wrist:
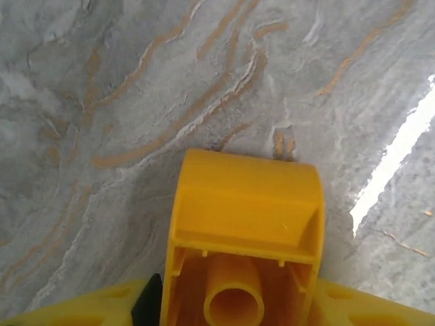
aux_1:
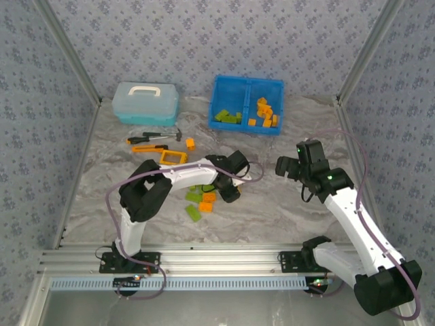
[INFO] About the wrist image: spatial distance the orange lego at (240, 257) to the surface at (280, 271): 11 millimetres
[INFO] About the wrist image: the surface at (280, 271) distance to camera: 77 millimetres
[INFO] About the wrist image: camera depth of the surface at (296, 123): 84 millimetres
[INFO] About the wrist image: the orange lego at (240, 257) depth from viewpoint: 76 millimetres
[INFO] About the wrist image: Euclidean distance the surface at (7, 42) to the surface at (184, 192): 60 millimetres
